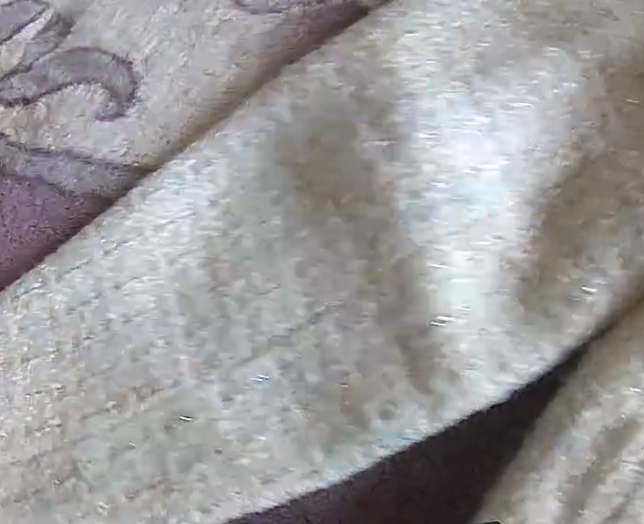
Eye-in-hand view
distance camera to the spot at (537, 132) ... 17.3 cm
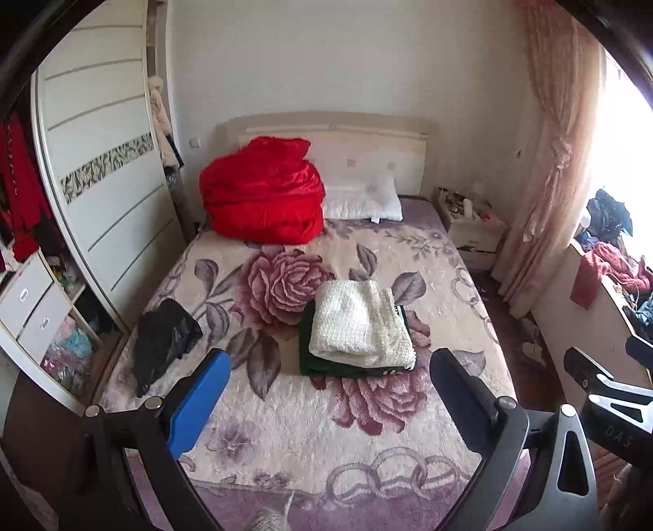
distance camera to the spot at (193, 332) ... 67.8 cm
